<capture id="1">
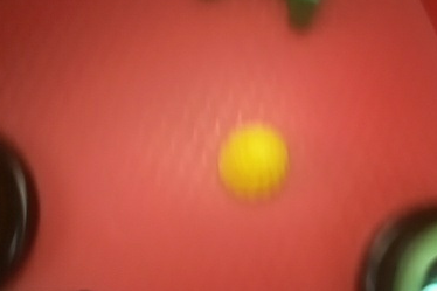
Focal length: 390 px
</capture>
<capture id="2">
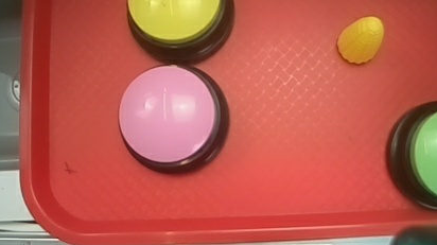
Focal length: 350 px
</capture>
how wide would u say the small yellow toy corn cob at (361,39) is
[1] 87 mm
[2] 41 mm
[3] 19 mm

2

